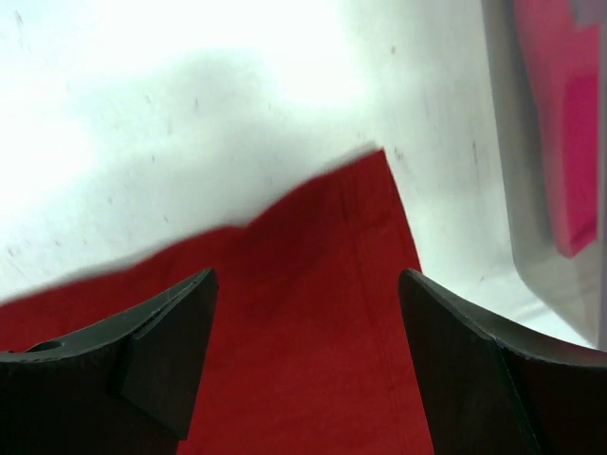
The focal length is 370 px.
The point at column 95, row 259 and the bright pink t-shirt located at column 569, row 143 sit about 24.3 centimetres from each other.
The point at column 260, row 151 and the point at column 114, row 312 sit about 10.6 centimetres from each other.
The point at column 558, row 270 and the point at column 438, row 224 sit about 9.4 centimetres from each other.
